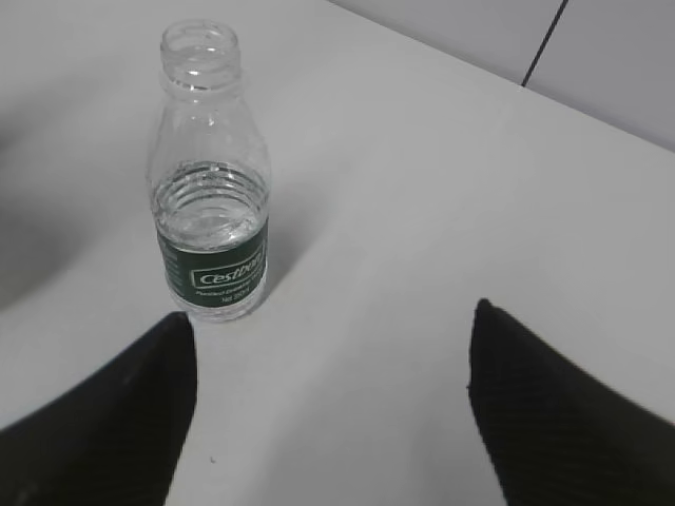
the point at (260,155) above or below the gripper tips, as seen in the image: above
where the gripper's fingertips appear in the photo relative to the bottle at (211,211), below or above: below
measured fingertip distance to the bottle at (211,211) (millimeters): 134
